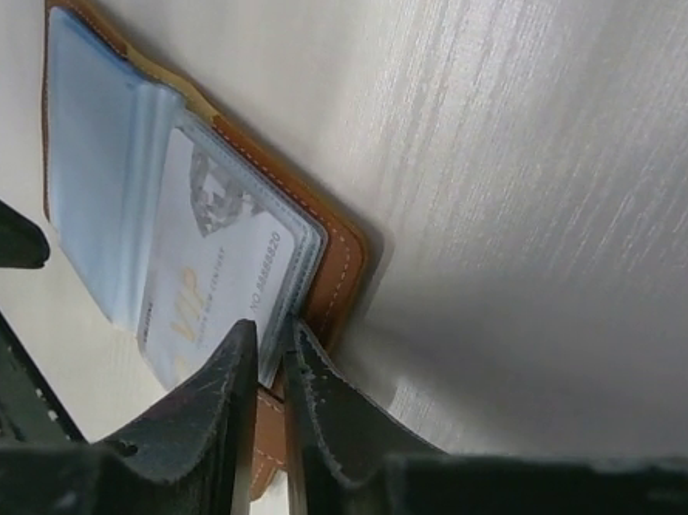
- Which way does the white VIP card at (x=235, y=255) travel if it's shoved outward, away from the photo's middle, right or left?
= left
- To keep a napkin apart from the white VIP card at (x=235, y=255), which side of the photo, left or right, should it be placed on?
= right
